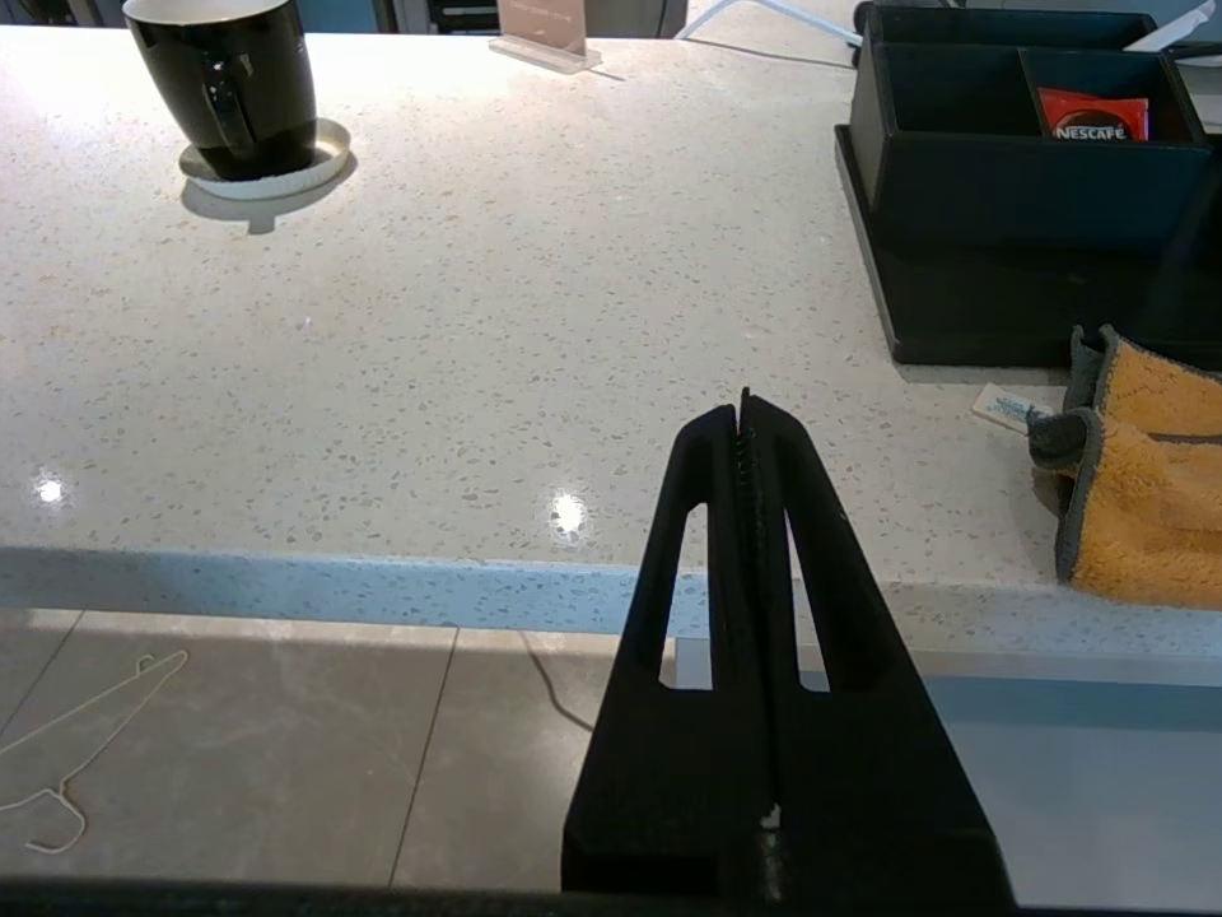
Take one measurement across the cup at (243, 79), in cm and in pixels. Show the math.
Real size ≈ 8.2 cm
Opposite edges: (161, 95), (310, 68)
Apparent size = √((310 - 161)² + (95 - 68)²) = 151 px
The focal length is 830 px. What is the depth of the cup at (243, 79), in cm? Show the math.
Depth = focal length · real size / apparent size = 830 · 8.2 / 151 = 45.1 cm
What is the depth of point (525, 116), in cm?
54.6
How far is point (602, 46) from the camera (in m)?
0.64
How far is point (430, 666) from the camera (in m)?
1.24
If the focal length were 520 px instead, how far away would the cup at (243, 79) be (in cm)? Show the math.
Depth = focal length · real size / apparent size = 520 · 8.2 / 151 = 28.2 cm
